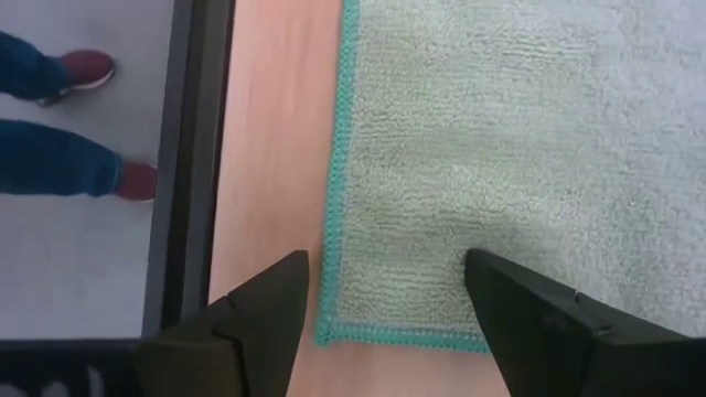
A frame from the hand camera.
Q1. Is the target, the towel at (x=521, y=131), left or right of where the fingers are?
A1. right

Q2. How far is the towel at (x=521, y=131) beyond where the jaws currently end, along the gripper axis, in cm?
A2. 1.0 centimetres

